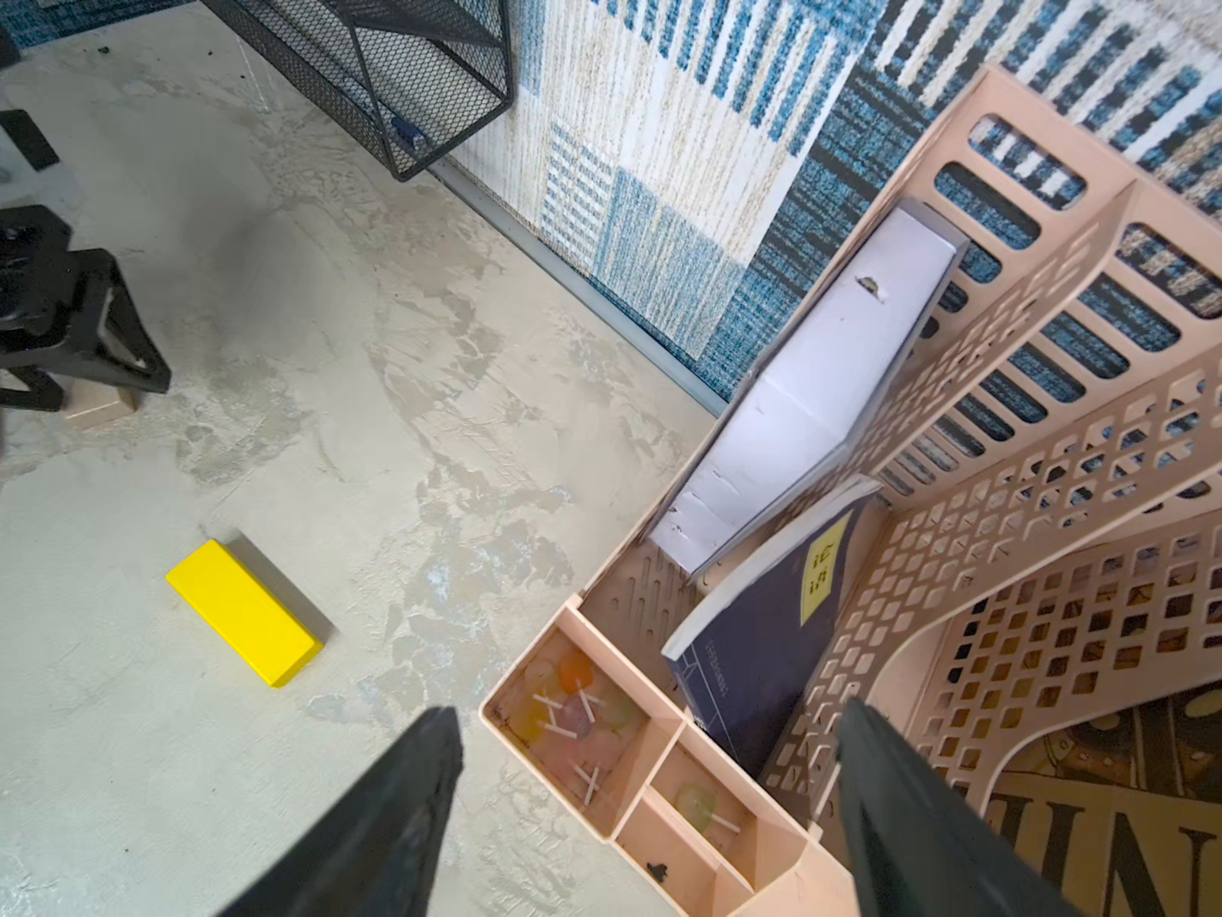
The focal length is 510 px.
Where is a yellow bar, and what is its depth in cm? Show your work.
Pixel: (212, 581)
Endpoints: (188, 557), (300, 669)
Size in the image = √((300 − 188)² + (669 − 557)²) = 158 px
Real size ≈ 9.4 cm
Distance = focal length × real size ÷ size in the image = 510 × 9.4 ÷ 158 = 30.3 cm
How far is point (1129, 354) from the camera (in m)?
0.269
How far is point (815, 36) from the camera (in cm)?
27.9
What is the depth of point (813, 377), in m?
0.213
